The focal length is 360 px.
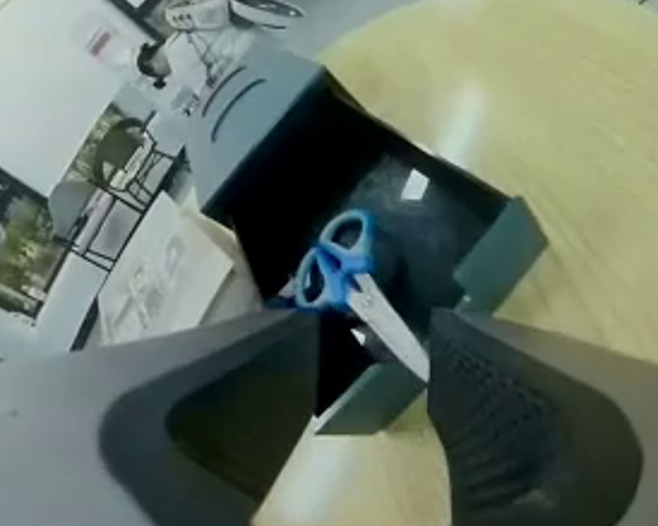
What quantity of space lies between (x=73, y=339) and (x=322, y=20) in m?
3.164

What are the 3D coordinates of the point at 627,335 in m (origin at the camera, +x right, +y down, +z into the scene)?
(0.138, 0.045, 0.147)

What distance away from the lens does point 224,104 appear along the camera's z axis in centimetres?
35.6

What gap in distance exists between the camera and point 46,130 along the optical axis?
2399 millimetres

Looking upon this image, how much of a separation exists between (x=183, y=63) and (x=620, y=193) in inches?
83.23

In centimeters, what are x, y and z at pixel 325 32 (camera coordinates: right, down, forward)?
(-6.0, -157.0, 215.7)

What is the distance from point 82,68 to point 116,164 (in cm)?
94.9

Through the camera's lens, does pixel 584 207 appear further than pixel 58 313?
No

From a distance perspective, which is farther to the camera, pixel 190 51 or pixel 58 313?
pixel 58 313

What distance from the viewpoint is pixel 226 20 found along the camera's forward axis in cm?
156.4

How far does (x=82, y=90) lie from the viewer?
245.0 cm

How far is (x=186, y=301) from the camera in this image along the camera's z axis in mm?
306

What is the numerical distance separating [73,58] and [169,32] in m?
0.856

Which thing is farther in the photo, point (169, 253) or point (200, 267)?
point (169, 253)

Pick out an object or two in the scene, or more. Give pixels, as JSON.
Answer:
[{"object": "open black container", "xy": [493, 241]}]

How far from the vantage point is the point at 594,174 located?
0.171m

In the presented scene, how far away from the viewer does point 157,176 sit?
104.33 inches

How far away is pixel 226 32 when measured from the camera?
1.606 meters
